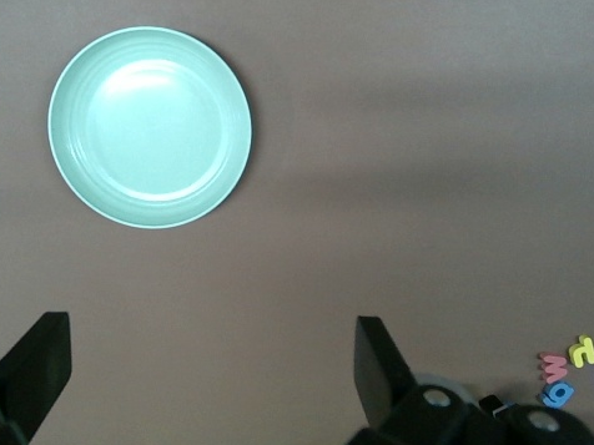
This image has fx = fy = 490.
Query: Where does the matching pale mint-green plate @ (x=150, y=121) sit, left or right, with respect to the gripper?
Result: Left.
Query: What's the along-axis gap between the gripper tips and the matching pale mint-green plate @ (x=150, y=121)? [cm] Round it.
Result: Approx. 33 cm.
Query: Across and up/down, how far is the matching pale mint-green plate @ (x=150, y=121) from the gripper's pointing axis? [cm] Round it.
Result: Left by 9 cm / up by 7 cm.
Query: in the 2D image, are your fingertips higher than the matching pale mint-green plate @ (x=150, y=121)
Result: No.
